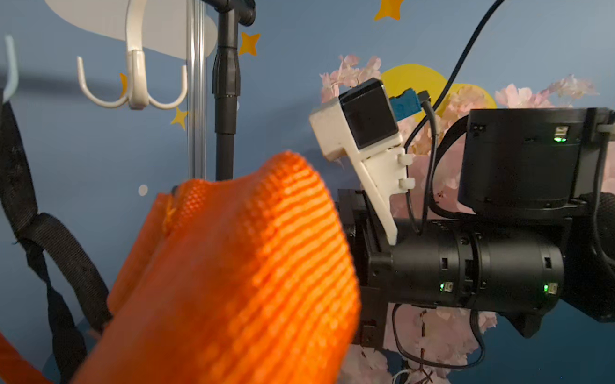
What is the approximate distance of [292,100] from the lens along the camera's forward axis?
698mm

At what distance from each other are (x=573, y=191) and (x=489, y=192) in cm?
3.9

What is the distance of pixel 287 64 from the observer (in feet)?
2.25

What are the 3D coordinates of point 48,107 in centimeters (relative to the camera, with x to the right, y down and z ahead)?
(-40.6, -12.5, 45.0)

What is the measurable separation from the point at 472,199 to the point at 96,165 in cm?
59.4

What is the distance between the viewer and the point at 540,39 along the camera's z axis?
1.775ft

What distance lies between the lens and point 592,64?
1.725 feet

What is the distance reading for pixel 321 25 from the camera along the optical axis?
647 millimetres

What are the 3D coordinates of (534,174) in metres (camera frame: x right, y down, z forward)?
(0.130, -0.010, 0.198)

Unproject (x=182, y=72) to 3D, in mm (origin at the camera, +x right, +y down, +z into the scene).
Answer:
(-294, -260, 701)

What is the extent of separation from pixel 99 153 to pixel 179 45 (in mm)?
297

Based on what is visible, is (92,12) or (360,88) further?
(92,12)

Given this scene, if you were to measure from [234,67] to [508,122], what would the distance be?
0.28 m

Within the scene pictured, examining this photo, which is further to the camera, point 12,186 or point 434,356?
point 434,356

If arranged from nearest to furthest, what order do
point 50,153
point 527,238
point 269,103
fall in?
point 527,238
point 50,153
point 269,103

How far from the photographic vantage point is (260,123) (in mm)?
732

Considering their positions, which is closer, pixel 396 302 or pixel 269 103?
pixel 396 302

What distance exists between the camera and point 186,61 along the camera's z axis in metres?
0.71

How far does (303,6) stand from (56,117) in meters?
0.50

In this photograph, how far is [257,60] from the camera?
705mm

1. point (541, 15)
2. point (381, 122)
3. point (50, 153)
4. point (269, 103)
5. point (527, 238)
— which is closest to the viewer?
point (381, 122)

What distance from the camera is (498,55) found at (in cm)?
56.4

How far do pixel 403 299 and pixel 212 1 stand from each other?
0.32 metres
